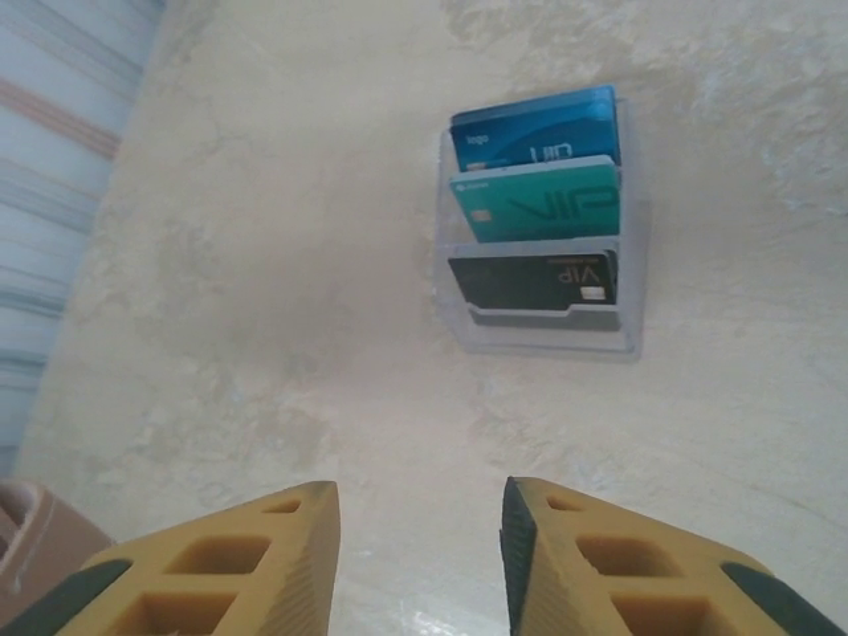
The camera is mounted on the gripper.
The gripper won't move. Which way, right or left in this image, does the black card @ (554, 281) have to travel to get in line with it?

left

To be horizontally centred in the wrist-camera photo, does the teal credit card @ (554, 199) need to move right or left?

left

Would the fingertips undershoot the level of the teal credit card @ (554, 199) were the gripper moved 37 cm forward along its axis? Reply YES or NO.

NO

